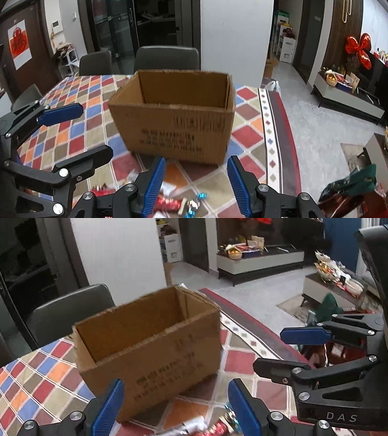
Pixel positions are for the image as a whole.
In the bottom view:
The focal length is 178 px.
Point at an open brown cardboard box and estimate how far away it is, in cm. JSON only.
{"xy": [149, 352], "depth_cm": 23.7}
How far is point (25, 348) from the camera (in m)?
1.28
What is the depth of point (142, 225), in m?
1.09
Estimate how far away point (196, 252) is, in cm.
299.3
